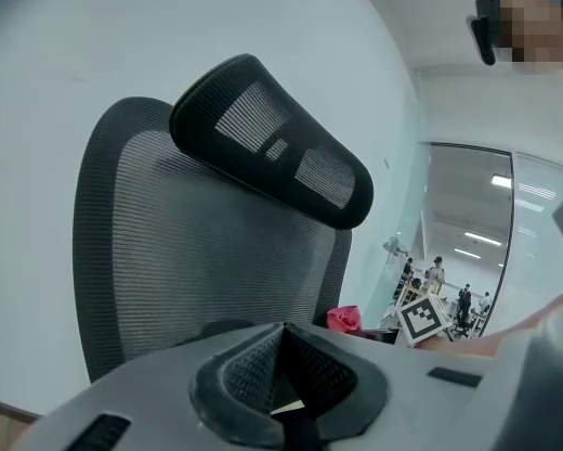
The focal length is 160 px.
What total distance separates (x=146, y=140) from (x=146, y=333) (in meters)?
0.231

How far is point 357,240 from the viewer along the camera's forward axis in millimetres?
696

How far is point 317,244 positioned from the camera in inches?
13.51

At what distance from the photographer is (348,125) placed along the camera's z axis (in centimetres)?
51.6

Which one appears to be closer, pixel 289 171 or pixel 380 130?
pixel 289 171

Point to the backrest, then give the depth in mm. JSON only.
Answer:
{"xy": [185, 237], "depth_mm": 184}

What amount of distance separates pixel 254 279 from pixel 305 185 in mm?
176

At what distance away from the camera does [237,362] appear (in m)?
0.059

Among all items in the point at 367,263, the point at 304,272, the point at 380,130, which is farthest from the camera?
the point at 367,263

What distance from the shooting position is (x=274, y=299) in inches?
9.90

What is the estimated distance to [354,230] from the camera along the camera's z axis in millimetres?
659

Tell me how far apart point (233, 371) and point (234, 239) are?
181 mm

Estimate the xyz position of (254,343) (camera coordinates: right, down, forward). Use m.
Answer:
(-0.014, 0.062, 0.073)

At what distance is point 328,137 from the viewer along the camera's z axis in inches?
11.83

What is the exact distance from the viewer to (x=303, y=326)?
92 millimetres

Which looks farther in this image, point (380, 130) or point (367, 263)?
point (367, 263)

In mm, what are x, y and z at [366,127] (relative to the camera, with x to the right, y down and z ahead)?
(348, -415, 592)

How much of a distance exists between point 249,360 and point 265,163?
0.734 feet
